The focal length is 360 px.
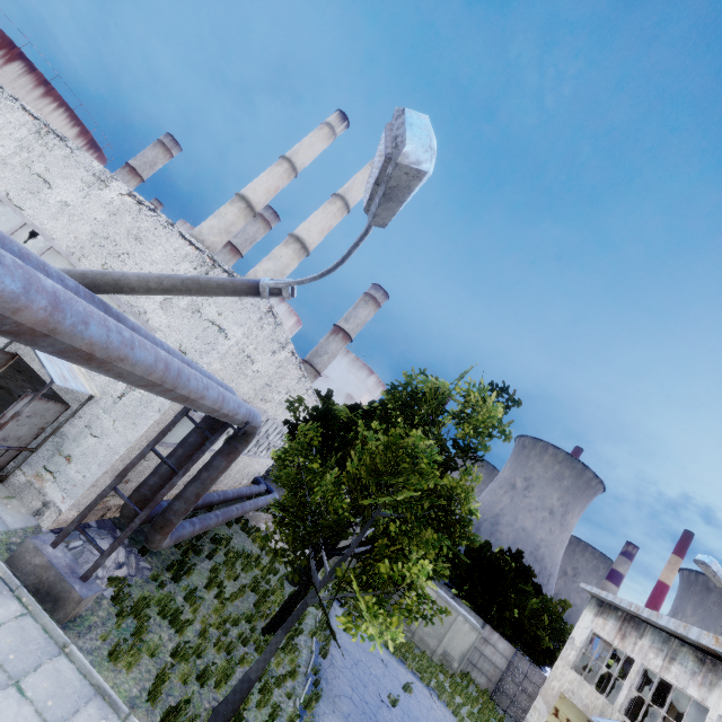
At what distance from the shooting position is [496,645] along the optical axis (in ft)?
88.8

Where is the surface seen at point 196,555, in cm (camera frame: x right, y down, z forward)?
(-591, 701, 1301)

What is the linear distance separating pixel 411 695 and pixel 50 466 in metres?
17.6

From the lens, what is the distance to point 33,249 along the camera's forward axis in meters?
22.0

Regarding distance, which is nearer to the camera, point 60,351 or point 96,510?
point 60,351

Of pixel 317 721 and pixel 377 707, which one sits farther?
pixel 377 707

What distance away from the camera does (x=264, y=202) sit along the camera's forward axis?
35.8 m

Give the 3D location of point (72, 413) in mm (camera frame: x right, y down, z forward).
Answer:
(-7598, 1383, 9516)

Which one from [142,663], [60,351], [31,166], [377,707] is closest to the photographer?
[60,351]

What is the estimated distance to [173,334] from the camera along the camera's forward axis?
34.0 feet

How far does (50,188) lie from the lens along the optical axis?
1166cm

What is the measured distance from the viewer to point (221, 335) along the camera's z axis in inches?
408

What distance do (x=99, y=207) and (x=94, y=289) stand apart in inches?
367

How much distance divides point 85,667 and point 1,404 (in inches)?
377

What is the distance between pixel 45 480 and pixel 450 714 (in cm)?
2111

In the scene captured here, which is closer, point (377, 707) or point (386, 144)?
point (386, 144)

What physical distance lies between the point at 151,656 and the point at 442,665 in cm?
2209

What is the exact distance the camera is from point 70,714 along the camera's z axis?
5875mm

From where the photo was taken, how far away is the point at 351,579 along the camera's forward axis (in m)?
7.41

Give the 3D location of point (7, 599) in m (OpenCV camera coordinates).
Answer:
(-6.57, 4.43, 6.71)

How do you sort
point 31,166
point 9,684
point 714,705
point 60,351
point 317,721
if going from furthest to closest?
point 714,705, point 31,166, point 317,721, point 9,684, point 60,351

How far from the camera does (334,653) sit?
1441 centimetres

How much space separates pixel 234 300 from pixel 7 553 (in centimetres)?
753
